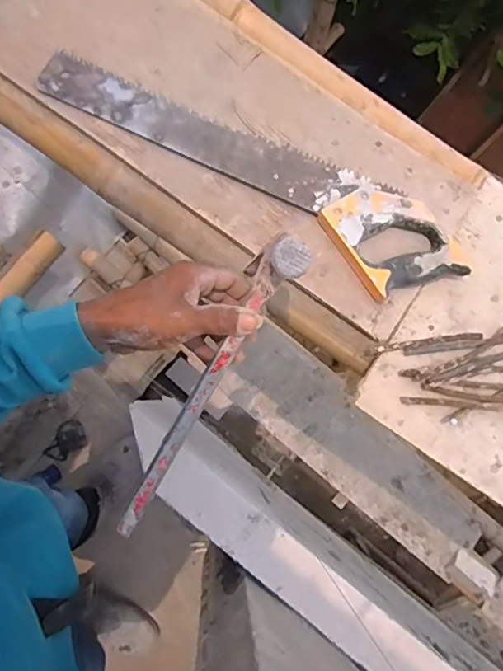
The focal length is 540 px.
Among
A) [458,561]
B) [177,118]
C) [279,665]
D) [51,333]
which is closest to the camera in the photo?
[51,333]

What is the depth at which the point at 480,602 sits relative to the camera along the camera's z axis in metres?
2.358

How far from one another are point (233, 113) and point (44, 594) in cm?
56.5

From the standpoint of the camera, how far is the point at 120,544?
4.259ft

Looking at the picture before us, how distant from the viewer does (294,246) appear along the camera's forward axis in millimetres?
382

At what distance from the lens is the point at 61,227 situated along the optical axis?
2270 mm

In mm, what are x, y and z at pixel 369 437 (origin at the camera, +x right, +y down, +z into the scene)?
(507, 436, 2417)

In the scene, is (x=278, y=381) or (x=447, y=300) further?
(x=278, y=381)

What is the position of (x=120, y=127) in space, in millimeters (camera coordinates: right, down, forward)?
(-150, -239, 591)

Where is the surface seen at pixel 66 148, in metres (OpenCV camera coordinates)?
(-0.224, -0.226, 0.620)

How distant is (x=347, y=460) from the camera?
2.374 metres

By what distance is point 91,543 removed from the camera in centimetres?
129.6

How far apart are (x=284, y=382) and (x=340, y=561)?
147.2 cm

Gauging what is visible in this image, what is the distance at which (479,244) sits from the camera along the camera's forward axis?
0.642 meters

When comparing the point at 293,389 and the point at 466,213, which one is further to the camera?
the point at 293,389

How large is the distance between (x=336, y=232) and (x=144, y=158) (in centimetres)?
23.3

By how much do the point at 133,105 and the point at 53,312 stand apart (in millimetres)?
327

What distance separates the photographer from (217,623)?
2.488 feet

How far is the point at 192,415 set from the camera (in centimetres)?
44.3

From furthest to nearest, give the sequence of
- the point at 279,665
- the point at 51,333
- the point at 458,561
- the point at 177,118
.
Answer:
the point at 458,561 > the point at 177,118 > the point at 279,665 > the point at 51,333

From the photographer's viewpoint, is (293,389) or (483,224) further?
(293,389)

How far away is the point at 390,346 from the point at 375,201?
0.535ft

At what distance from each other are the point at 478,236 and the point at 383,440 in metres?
1.880
